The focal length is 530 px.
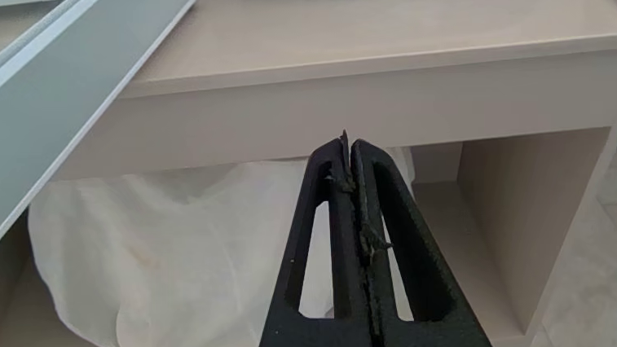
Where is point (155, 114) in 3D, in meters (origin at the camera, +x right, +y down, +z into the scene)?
(-0.130, -0.050, 0.449)

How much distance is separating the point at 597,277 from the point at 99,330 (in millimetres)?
1149

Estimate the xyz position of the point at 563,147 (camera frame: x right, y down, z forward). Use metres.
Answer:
(0.289, -0.030, 0.600)

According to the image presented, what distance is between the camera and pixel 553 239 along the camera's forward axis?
2.118ft

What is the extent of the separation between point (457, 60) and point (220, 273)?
42.7 cm

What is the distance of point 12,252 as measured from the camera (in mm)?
878

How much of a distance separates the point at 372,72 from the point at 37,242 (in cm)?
49.5

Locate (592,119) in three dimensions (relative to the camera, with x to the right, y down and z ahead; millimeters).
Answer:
(269, -51, 503)

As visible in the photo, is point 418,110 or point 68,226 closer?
point 418,110

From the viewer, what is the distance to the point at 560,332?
1198 mm

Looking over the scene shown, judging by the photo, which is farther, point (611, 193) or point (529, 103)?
point (611, 193)

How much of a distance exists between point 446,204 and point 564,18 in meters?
0.53

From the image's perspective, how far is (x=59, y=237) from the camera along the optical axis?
2.196 feet

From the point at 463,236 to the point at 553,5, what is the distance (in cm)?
49.7

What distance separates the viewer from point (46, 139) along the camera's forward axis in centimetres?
31.5

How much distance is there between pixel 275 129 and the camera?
1.554ft

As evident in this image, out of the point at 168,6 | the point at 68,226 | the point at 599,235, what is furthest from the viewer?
the point at 599,235

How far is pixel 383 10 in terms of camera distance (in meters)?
0.49

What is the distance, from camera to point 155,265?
0.70 m

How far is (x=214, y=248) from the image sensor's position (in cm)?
69.4

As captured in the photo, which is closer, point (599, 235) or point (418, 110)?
point (418, 110)

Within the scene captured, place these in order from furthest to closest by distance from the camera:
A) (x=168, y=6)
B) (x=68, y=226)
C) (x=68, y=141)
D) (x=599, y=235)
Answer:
1. (x=599, y=235)
2. (x=68, y=226)
3. (x=168, y=6)
4. (x=68, y=141)

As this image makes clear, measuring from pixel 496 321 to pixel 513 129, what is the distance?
0.40 metres
